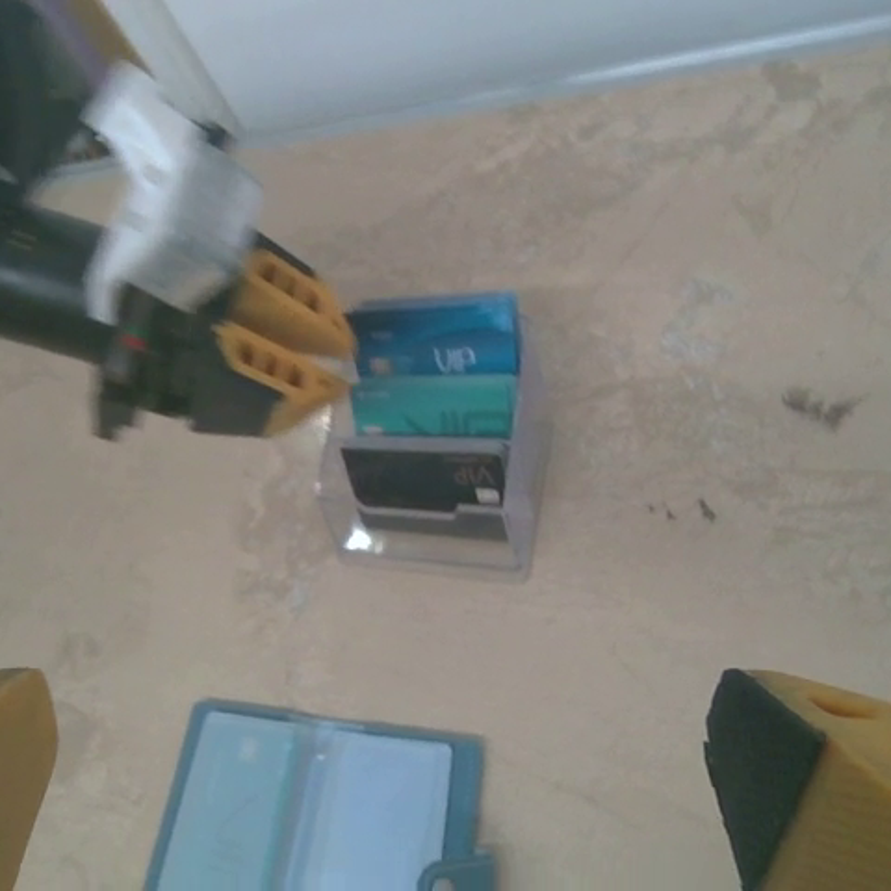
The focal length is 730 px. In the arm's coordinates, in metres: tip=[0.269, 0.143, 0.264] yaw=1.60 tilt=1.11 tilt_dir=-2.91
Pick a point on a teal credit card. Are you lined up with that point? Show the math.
Teal credit card: at (470, 403)
Spot straight below the gripper: (623, 865)
Gap right in the picture ≈ -0.032 m
Gap up in the picture ≈ 0.195 m
Picture right, in the arm's axes = (cos(yaw), sin(yaw)) = (cos(1.60), sin(1.60)) = (-0.029, 1.000)
Picture up, in the arm's axes = (-sin(yaw), cos(yaw)) = (-1.000, -0.029)
Move = gap right × picture right + gap up × picture up = -0.032 × (-0.029, 1.000) + 0.195 × (-1.000, -0.029) = (-0.194, -0.038) m
Goal = tip + move = (0.269, 0.143) + (-0.194, -0.038) = (0.075, 0.105) m
Length of the move = √((-0.194)² + (-0.038)²) = 0.198 m
Lined up (within 0.02 m)? 0.198 ≥ 0.02, so no
